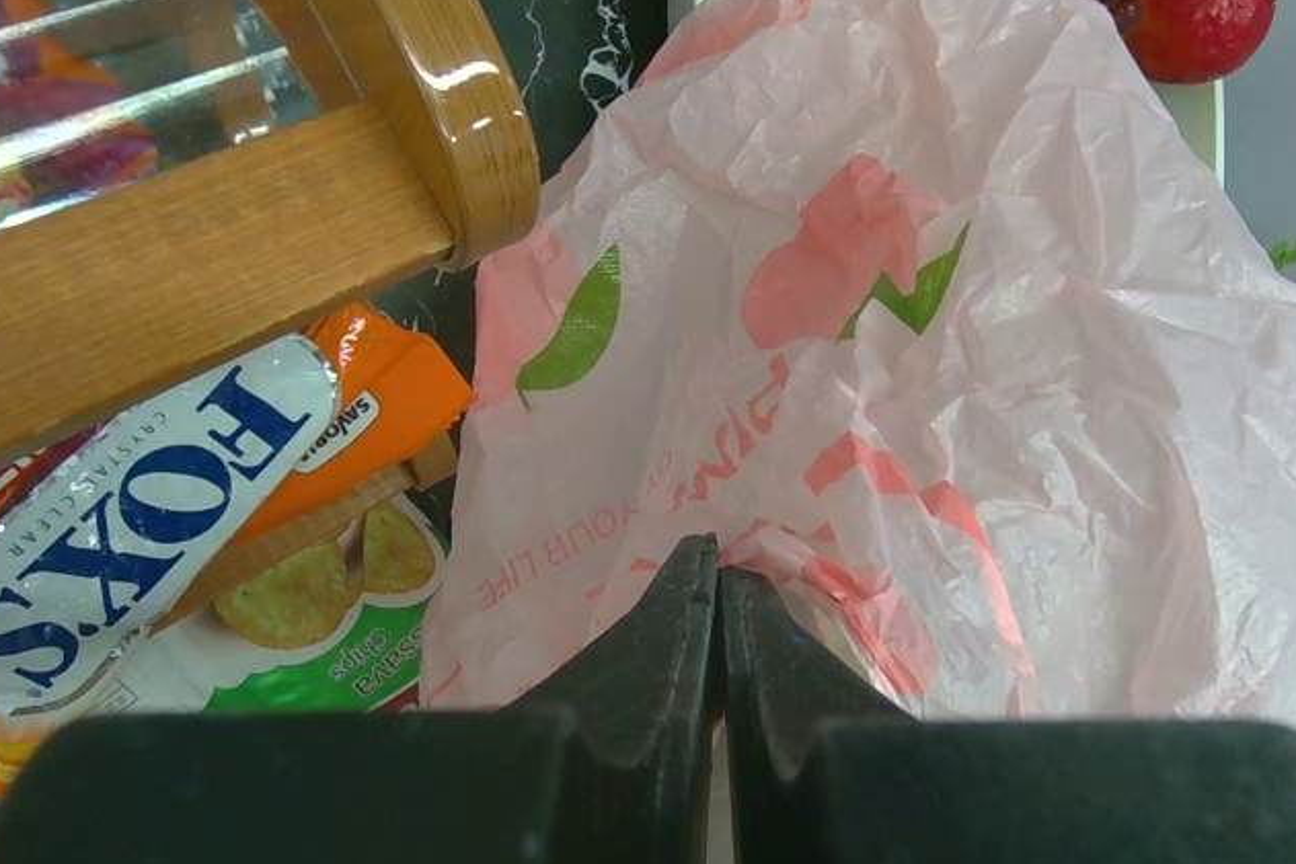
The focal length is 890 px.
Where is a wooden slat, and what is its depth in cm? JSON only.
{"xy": [46, 323], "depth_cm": 8.8}
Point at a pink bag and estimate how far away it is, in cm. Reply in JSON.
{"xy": [900, 335], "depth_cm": 18.1}
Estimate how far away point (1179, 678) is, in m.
0.166
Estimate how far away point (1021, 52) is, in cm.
21.8
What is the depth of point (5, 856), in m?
0.031
